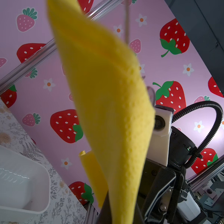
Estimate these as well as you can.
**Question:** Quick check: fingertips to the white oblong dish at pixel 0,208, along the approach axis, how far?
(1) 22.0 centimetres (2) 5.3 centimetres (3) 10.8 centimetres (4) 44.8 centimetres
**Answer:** 3

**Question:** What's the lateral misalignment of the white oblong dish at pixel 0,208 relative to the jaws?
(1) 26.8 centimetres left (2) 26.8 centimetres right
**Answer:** 1

